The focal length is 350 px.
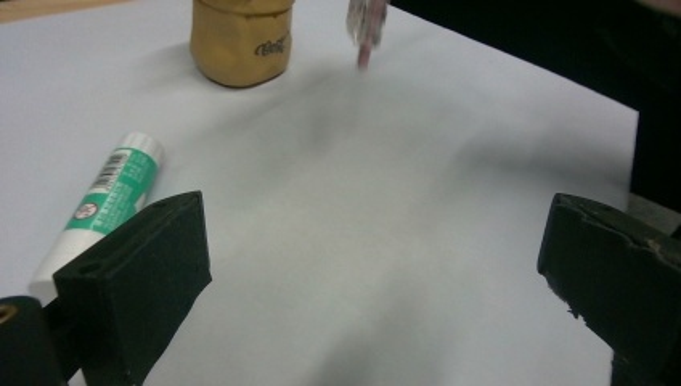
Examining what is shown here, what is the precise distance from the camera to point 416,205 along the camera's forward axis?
0.230 meters

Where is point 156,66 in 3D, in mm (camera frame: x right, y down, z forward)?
(-153, -106, 291)

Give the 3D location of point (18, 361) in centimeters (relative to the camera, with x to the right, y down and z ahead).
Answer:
(-4.4, 2.3, 4.7)

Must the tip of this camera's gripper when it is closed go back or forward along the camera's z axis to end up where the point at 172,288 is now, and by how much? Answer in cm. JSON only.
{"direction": "back", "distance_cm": 4.0}

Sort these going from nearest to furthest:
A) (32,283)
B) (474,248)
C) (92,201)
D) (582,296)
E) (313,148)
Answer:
(582,296), (32,283), (92,201), (474,248), (313,148)

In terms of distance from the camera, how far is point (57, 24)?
0.309m

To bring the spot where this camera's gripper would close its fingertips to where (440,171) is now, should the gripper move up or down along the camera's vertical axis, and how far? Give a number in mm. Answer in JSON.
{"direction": "up", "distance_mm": 22}

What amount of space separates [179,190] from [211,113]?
0.261ft

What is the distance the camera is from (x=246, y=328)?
157mm

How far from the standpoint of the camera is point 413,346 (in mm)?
165

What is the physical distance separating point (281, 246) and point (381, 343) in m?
0.071

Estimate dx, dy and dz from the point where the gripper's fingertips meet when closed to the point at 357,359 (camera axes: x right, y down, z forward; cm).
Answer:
(-0.2, 6.9, 4.4)

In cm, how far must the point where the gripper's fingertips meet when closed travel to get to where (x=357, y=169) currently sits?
13.4

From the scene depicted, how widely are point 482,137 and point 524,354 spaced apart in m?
0.183

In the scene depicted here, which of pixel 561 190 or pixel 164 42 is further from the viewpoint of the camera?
pixel 164 42

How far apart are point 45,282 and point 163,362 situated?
55 mm

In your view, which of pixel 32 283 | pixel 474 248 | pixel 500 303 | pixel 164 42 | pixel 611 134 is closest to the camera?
pixel 32 283

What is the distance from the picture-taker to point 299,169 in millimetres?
234

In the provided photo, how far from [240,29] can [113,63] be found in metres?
0.118

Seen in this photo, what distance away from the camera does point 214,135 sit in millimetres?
243

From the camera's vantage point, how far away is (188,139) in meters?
0.236

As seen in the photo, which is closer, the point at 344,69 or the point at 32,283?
the point at 32,283

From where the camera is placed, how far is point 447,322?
0.578 ft

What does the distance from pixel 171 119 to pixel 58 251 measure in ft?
0.423

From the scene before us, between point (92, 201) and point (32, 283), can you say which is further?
point (92, 201)

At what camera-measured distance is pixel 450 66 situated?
38.4cm

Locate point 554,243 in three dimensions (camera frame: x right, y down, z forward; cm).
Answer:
(5.1, 1.2, 8.1)
